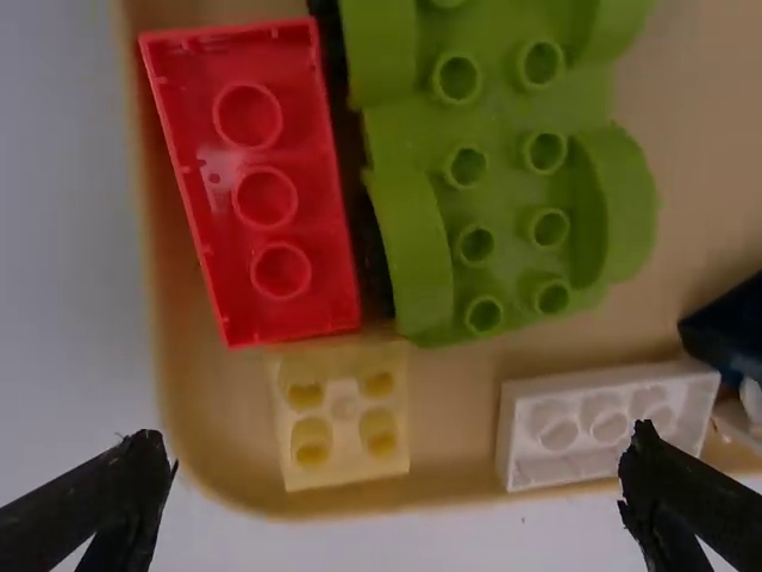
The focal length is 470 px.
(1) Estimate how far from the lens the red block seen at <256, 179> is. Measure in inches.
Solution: around 3.7 in
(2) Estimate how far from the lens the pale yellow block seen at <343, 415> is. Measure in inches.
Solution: around 4.4 in
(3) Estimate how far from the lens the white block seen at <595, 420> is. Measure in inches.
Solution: around 5.4 in
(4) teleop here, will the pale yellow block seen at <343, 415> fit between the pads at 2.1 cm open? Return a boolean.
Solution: false
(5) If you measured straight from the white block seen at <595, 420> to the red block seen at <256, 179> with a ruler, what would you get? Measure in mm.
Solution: around 116 mm
